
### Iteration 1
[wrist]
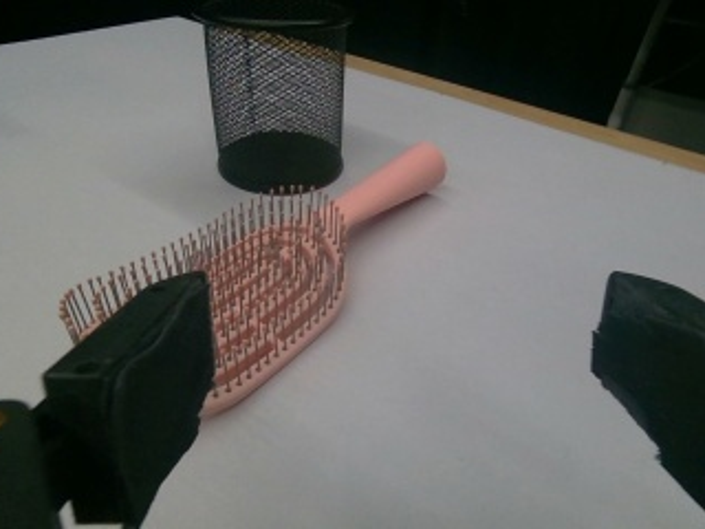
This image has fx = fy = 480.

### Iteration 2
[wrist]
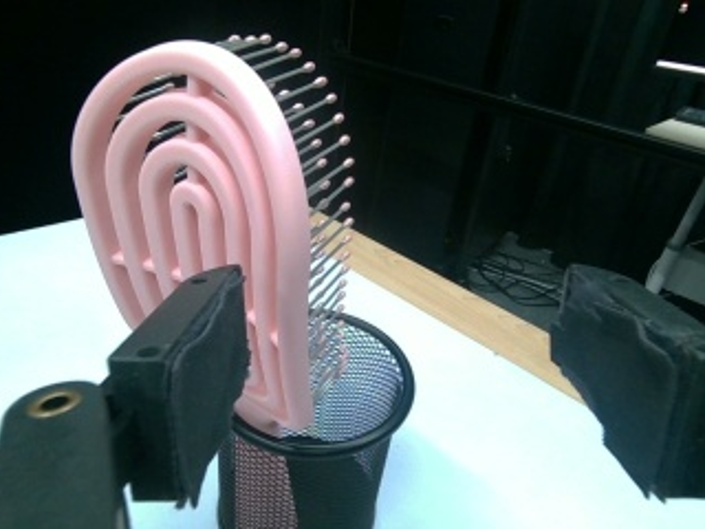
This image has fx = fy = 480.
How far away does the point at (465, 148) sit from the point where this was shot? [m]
1.462
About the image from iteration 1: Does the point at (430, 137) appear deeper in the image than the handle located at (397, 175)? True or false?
True.
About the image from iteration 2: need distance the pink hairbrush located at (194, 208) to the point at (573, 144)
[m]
2.008
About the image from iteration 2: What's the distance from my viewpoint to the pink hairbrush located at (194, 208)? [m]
0.118
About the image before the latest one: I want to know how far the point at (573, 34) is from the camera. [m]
1.755
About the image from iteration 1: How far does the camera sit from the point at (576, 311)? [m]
0.224
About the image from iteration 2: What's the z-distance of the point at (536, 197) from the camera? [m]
2.036
